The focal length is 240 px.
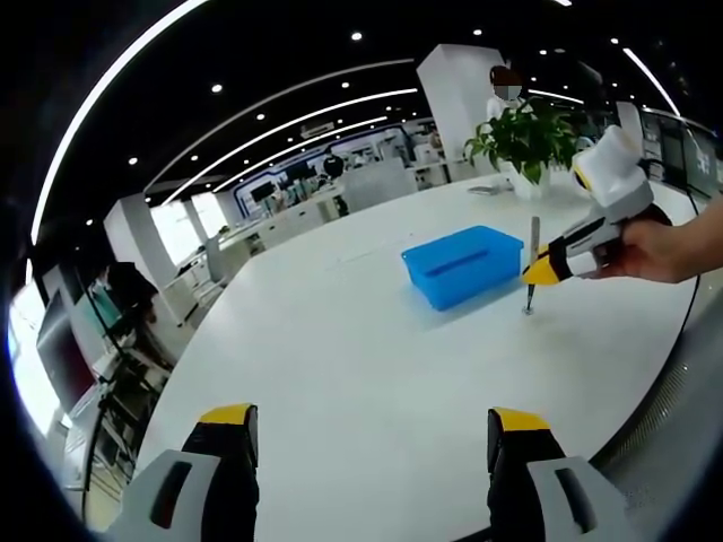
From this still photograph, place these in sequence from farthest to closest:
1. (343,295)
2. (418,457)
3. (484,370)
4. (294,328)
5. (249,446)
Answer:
(343,295) > (294,328) > (484,370) > (418,457) > (249,446)

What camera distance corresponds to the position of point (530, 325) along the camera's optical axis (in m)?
0.245

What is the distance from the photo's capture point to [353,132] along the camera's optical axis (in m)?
4.397

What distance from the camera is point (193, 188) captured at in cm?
407.7

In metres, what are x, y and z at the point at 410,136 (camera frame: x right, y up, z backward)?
(0.762, 3.370, -4.270)

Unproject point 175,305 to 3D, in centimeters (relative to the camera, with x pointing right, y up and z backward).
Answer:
(-318.6, -19.1, -283.3)

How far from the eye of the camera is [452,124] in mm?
2663

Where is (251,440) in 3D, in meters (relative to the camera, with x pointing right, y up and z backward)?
(-0.052, -0.062, -0.076)

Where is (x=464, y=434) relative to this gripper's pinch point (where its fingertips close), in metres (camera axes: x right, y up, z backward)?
(0.076, -0.066, -0.059)

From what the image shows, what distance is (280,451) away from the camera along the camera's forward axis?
0.207 m

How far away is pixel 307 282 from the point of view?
56.1 centimetres

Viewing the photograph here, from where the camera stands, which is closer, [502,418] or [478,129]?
[502,418]

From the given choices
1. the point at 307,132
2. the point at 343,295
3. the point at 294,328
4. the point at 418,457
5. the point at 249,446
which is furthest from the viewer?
the point at 307,132

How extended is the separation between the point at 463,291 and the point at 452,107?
3.464 metres

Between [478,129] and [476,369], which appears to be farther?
[478,129]

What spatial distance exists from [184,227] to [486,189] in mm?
5720

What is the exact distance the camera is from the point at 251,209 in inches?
188.33

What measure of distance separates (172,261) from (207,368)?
436.9 cm

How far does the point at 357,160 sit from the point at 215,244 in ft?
12.754

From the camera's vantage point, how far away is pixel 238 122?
2.851 meters

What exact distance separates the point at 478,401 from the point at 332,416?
15.3 centimetres

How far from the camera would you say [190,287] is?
305.0 centimetres

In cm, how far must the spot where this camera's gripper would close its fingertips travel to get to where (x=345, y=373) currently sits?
18.0

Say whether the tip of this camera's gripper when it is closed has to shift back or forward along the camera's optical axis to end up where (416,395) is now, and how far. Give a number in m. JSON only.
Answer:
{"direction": "forward", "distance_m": 0.112}

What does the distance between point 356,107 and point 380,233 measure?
5.142 meters

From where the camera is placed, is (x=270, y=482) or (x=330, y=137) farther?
(x=330, y=137)

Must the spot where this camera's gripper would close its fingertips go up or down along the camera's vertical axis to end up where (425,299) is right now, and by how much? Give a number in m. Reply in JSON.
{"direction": "up", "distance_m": 0.049}
